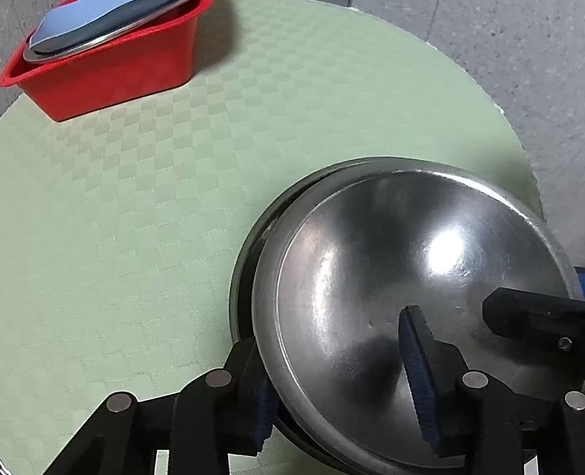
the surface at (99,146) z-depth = 29 centimetres
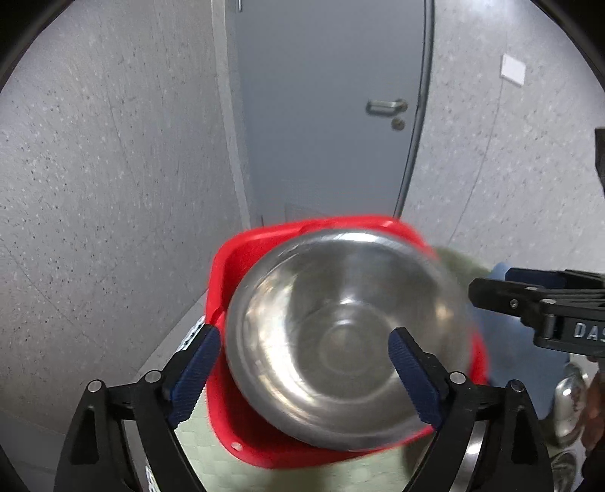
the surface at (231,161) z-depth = 131 centimetres
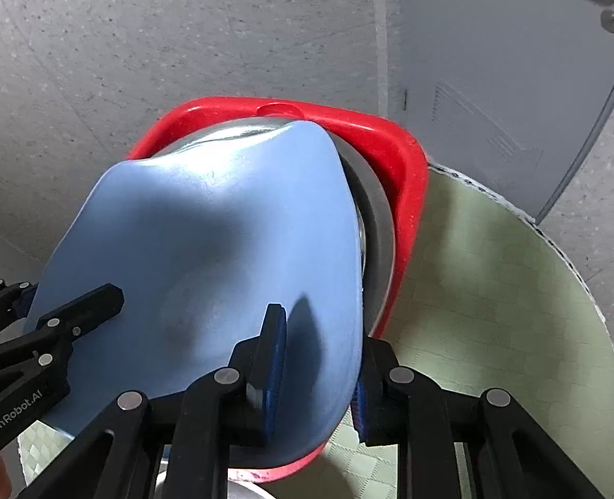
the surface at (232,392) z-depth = 8 centimetres
